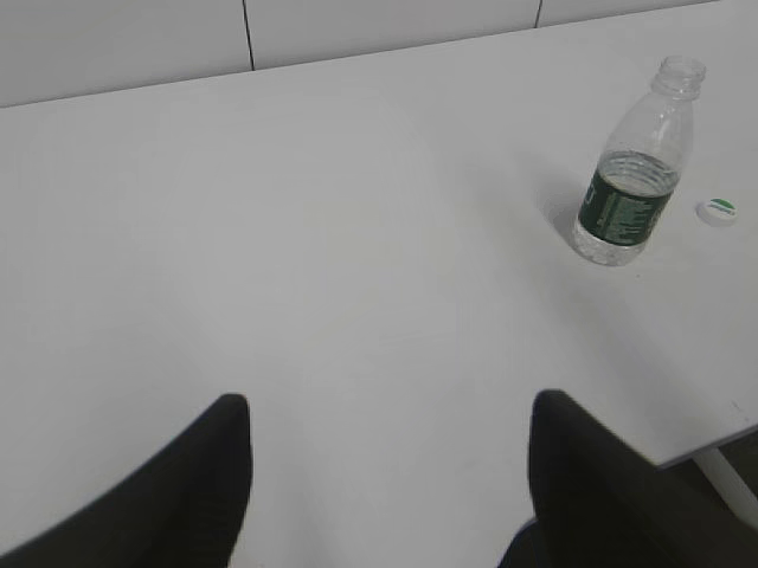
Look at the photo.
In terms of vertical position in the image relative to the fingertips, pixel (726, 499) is further down.
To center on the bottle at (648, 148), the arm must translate right.
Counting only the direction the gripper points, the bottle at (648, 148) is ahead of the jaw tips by 327 millimeters.
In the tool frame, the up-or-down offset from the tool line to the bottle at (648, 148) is 2 millimeters up.
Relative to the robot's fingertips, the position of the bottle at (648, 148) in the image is higher.
